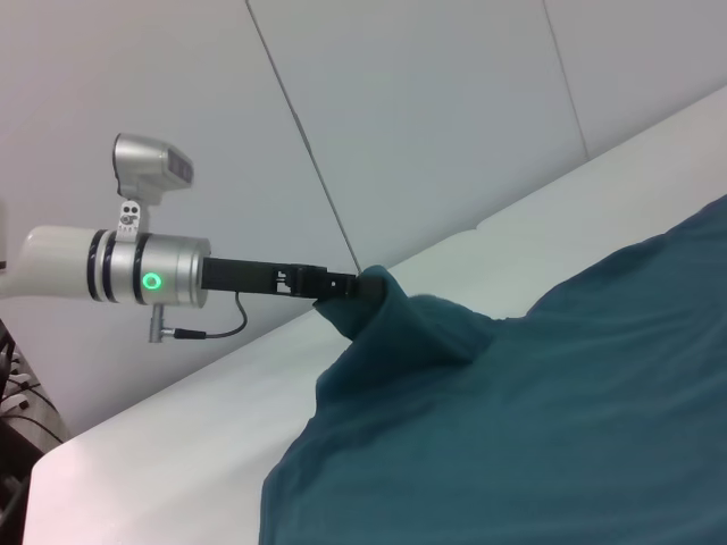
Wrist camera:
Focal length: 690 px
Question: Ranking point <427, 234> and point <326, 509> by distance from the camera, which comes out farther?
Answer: point <427, 234>

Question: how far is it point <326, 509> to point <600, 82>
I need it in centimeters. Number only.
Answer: 78.6

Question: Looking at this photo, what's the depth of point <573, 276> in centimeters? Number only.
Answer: 66.3

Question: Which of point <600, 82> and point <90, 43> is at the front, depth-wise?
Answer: point <90, 43>

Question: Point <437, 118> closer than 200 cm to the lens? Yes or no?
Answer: Yes

